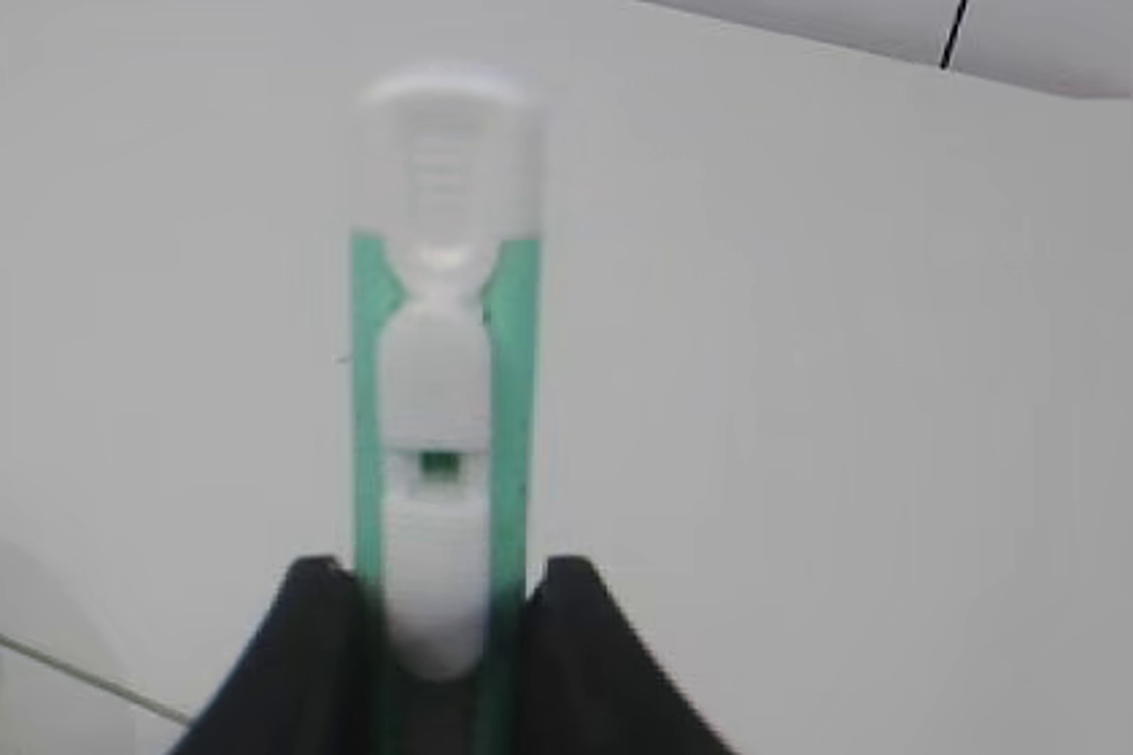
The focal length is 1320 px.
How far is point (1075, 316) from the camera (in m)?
0.566
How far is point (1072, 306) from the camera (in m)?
0.574
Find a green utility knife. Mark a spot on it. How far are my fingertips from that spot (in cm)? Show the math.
Where the fingertips would meet: pixel (431, 596), depth ≈ 12.1 cm
Green utility knife: pixel (449, 173), depth ≈ 9.8 cm
Forward = object depth - fingertip depth = 9.8 - 12.1 = -2.3 cm
Right of the fingertips ≈ 0.2 cm
Down from the fingertips ≈ -3.6 cm
Distance = √(forward² + right² + down²) = √((-2.3)² + 0.2² + (-3.6)²) = 4.3 cm
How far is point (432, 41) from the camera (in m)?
0.776
